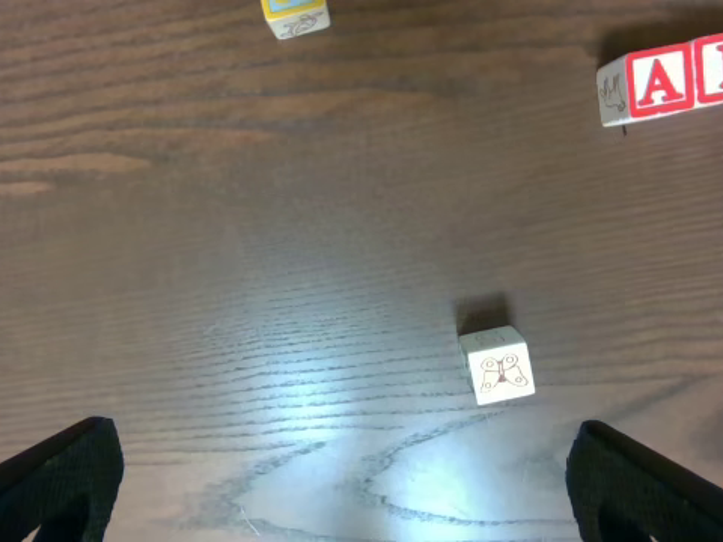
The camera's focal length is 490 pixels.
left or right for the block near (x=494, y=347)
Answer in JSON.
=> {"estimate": "right"}
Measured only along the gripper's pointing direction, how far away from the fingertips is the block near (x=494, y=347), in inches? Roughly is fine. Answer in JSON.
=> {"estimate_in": 5}
